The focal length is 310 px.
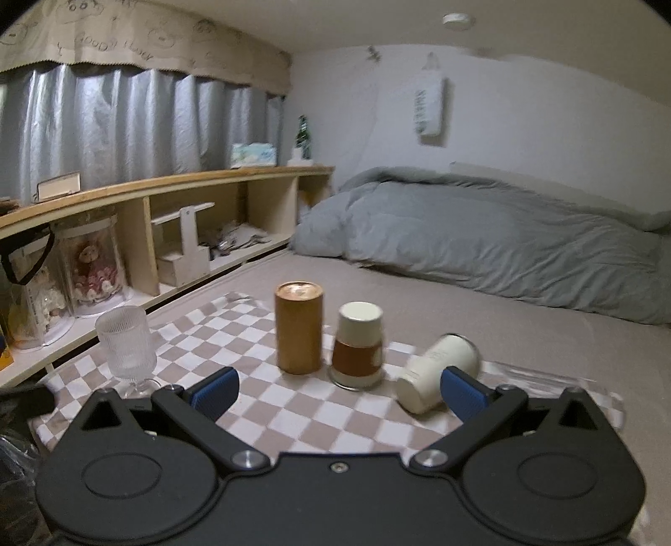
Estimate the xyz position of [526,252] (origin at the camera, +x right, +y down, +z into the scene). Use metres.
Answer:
(0.616, -0.138, 0.926)

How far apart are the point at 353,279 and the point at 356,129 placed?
31.83 inches

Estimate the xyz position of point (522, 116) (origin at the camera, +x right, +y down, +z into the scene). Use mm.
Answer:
(776, -765, 1039)

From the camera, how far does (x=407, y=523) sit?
0.04 m

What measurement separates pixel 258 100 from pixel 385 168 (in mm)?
688

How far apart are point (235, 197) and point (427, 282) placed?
2.775 feet

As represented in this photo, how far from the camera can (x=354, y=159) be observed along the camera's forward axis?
4.560 feet

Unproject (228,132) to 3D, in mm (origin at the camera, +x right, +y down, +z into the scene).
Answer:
(-509, -700, 1175)

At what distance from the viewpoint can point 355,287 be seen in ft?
3.04

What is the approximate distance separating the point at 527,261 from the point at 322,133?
1104 mm

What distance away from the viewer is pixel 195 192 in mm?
894

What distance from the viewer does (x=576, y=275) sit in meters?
0.87

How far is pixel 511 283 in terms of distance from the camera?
927 mm

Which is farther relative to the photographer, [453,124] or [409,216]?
[453,124]

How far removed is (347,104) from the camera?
51.34 inches

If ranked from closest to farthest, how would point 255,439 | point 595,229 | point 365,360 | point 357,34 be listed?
point 255,439 < point 365,360 < point 595,229 < point 357,34

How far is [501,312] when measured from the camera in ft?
2.71

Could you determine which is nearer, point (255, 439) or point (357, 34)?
point (255, 439)

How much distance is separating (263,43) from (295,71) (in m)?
0.27

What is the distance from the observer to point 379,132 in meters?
1.30

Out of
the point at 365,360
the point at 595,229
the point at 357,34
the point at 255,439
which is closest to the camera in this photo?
the point at 255,439

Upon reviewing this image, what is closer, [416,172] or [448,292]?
[448,292]

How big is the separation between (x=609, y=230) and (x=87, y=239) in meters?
1.71
